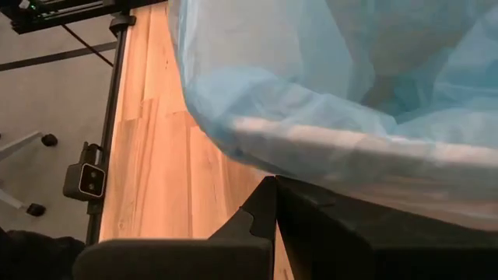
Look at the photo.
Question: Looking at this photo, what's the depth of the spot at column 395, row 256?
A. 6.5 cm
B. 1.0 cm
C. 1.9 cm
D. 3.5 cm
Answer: D.

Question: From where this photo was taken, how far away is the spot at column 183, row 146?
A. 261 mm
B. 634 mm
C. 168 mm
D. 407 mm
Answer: D.

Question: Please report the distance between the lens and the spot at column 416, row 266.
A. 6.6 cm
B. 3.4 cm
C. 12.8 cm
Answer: B.

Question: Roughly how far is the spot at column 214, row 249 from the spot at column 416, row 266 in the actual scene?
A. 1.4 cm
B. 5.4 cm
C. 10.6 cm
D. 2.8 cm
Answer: D.

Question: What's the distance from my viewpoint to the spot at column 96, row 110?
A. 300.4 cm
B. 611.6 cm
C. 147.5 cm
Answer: C.

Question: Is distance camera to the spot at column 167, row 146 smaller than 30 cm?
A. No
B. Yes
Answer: A.

